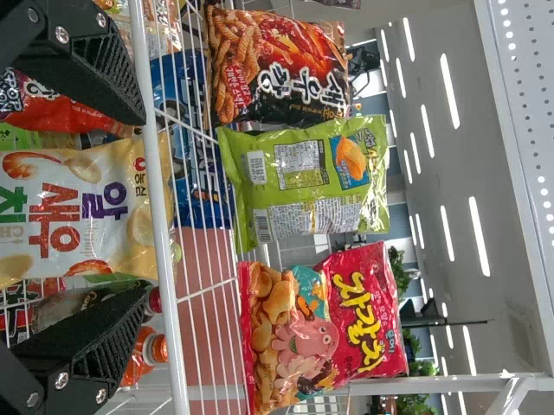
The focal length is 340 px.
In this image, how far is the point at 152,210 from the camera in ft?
0.918

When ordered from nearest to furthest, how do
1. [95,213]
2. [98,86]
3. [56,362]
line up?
[56,362]
[98,86]
[95,213]

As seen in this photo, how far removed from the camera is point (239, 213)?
1.464ft

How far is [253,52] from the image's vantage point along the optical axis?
0.416 m

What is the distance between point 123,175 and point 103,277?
123mm

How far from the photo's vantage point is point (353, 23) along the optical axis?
219.4cm

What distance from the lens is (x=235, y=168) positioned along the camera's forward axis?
43.1 cm

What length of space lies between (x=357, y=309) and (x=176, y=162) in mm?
313

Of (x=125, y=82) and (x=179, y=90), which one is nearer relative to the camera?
(x=125, y=82)

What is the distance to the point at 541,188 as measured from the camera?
0.422 metres

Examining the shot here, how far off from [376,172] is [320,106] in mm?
117

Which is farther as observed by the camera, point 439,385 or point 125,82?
point 439,385

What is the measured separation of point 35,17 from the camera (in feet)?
0.302

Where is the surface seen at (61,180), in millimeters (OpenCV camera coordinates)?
(-245, -28, 379)

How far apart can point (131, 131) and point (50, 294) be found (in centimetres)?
22.7

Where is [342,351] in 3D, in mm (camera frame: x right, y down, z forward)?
(74, 176, 408)

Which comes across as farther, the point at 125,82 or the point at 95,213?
the point at 95,213

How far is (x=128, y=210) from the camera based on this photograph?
15.70 inches

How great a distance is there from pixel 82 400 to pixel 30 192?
1.167ft

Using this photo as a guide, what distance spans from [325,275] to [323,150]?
0.158 meters

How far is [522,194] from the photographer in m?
0.424

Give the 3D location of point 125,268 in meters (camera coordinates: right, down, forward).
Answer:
(-0.181, 0.073, 0.394)

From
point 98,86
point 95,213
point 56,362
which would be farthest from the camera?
point 95,213
